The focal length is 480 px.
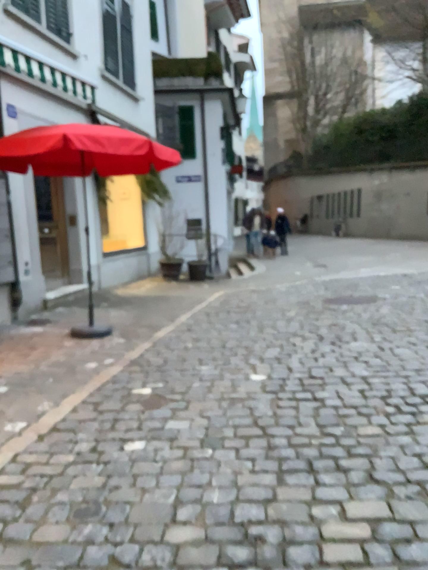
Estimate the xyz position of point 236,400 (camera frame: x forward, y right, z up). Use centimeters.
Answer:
(323, 16, -83)

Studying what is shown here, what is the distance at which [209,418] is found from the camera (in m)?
2.98

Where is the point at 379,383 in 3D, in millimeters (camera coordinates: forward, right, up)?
(3385, 1176, -740)

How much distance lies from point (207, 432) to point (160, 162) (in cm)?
271

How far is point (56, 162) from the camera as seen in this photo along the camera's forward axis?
4.18 meters

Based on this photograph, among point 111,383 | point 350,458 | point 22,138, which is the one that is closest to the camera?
point 350,458

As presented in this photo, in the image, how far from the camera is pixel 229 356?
4.21 m

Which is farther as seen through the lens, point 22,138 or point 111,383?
point 22,138

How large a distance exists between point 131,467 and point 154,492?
268 millimetres

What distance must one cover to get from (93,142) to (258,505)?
10.8ft

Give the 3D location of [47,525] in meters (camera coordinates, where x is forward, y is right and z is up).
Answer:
(2.03, -0.71, -1.05)

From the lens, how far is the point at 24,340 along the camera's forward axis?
4785mm

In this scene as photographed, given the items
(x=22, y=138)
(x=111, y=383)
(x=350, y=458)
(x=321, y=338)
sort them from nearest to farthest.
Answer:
(x=350, y=458) → (x=111, y=383) → (x=22, y=138) → (x=321, y=338)

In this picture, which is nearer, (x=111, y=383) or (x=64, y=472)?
(x=64, y=472)

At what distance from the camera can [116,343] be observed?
4.73 meters

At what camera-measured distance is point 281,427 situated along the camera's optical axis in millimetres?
2795

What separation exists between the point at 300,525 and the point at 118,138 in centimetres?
358

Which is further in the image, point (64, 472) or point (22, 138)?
point (22, 138)

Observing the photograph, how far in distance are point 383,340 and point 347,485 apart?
251 cm

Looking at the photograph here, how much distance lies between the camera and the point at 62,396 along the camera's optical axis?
344 cm

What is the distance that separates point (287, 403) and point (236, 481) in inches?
38.0

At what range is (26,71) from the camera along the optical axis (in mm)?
3828

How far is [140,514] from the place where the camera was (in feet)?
6.76
